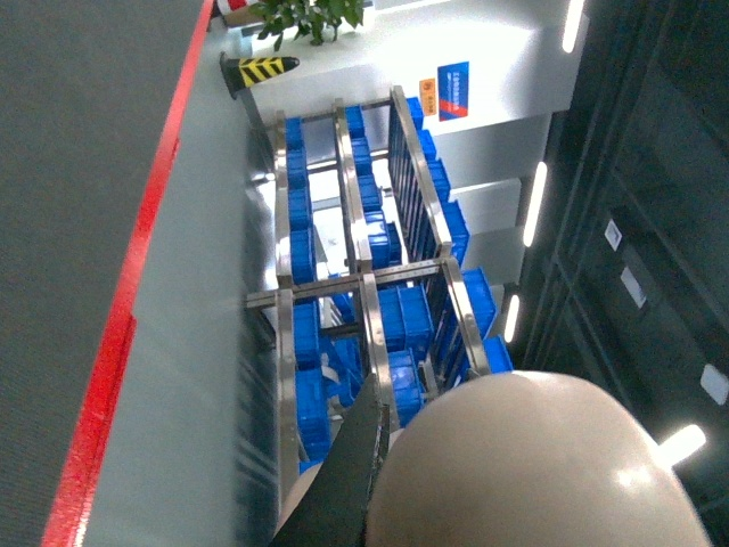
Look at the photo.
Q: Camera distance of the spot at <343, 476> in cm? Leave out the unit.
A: 7.5
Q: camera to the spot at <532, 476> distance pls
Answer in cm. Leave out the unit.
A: 7.3
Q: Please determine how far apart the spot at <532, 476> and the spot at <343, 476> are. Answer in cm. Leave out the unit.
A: 3.1
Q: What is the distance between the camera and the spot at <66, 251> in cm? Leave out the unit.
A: 31.4
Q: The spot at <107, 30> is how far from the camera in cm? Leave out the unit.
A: 42.6
